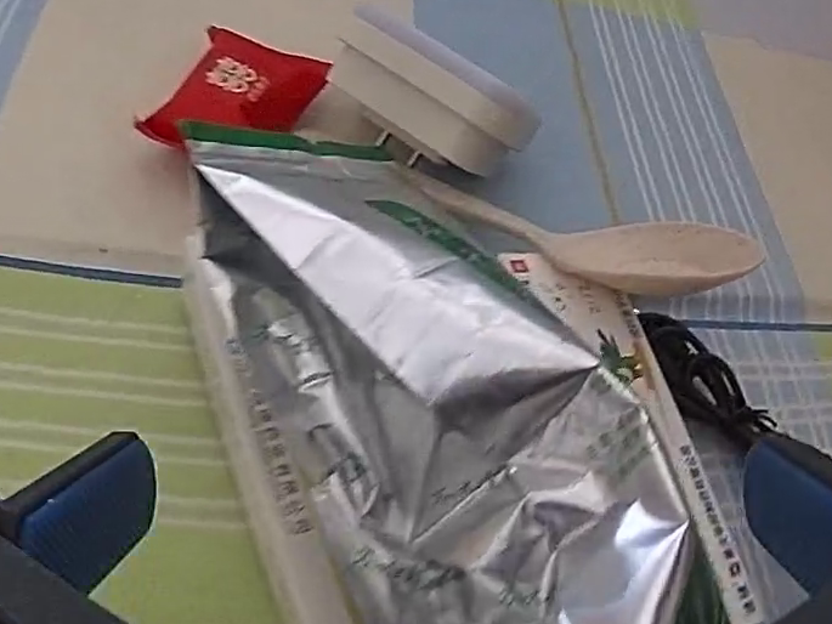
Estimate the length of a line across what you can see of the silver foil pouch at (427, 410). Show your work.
Physical span ≈ 6.3 cm
Edge pixels: (299, 473), (577, 338)
Apparent span = √((577 - 299)² + (473 - 338)²) = 309 px
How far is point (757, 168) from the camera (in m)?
0.371
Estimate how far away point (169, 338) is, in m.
0.241
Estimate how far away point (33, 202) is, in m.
0.255
